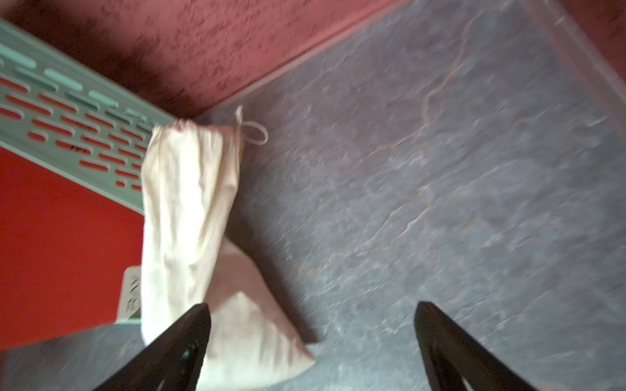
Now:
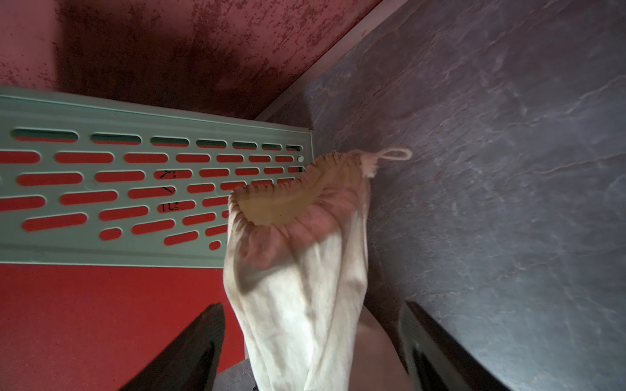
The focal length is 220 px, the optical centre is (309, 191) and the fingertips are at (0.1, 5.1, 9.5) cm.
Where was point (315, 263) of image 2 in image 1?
[207, 146]
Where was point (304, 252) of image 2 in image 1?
[203, 132]
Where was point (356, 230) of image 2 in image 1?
[232, 153]
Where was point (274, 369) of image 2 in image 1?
[168, 237]
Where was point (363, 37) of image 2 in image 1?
[251, 91]
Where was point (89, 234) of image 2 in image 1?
[21, 128]
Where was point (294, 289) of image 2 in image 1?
[195, 160]
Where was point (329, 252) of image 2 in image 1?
[215, 144]
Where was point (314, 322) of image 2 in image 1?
[203, 191]
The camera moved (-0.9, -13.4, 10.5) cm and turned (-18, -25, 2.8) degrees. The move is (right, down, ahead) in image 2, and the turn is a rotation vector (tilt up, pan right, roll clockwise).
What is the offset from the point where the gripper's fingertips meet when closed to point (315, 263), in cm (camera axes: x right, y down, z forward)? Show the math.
In image 1: (207, 146)
Lens distortion: small
With the camera's turn undone = (207, 146) rotated by (18, 25, -2.8) degrees = (301, 78)
Parallax in y = 78 - 263 = -185 px
Pixels from centre = 78 - 191 = -113 px
Depth = (focal length · move down - pixels from centre · move ahead) / parallax = (220 · (-13.4) - (-113) · 10.5) / (-185) = (-2948 - (-1186.5)) / (-185) = -1761.5 / (-185) = 9.5 cm
Right of the camera ≈ 0.3 cm
Down from the camera ≈ 2.9 cm
From the fingertips = (right, down, depth) - fingertips = (0.3, 2.9, 9.5) - (0.1, 5.1, 9.5) = (0.2, -2.2, 0.0) cm
Is that point where the fingertips would close? no
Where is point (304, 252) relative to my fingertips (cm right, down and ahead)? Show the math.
In image 1: (203, 132)
Lens distortion: small
With the camera's turn undone = (203, 132) rotated by (18, 25, -2.8) degrees = (296, 63)
Parallax in y = 63 - 252 = -189 px
Pixels from centre = 63 - 191 = -128 px
Depth = (focal length · move down - pixels from centre · move ahead) / parallax = (220 · (-13.4) - (-128) · 10.5) / (-189) = (-2948 - (-1344)) / (-189) = -1604 / (-189) = 8.5 cm
Right of the camera ≈ -0.2 cm
Down from the camera ≈ 2.2 cm
From the fingertips = (right, down, depth) - fingertips = (-0.2, 2.2, 8.5) - (0.1, 5.1, 9.5) = (-0.3, -2.9, -1.0) cm
Is that point where the fingertips would close? no
